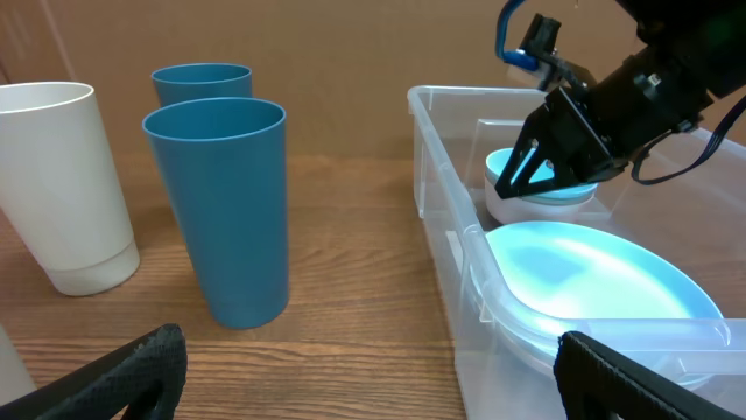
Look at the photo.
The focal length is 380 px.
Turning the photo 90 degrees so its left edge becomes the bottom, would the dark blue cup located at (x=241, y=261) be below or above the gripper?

below

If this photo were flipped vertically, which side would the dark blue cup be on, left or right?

left

